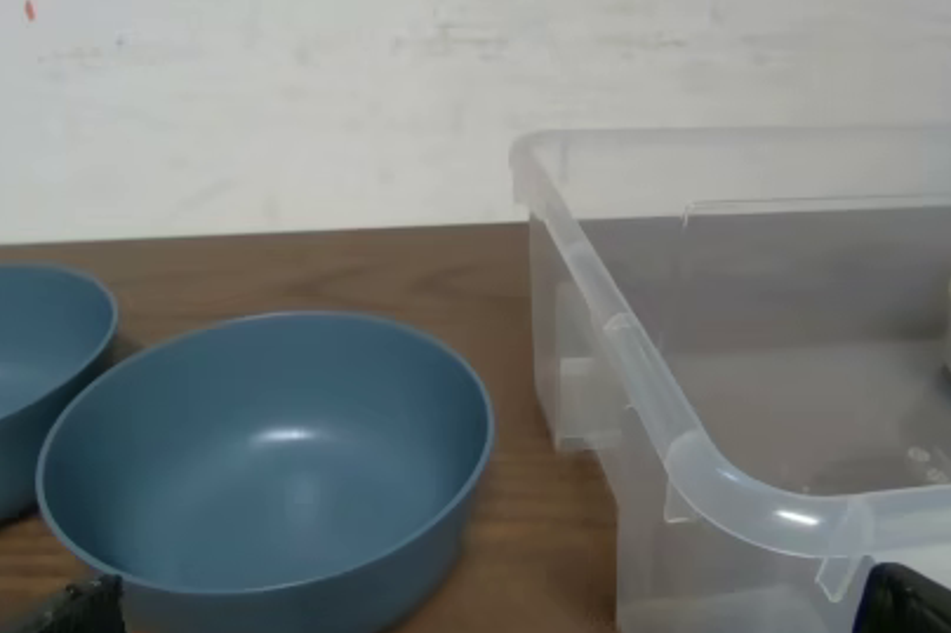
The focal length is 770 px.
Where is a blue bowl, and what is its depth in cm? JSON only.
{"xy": [264, 460], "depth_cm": 36.5}
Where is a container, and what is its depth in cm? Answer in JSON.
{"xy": [745, 252], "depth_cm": 42.0}
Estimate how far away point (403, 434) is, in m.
0.36
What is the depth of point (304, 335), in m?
0.37
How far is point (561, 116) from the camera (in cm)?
59.1
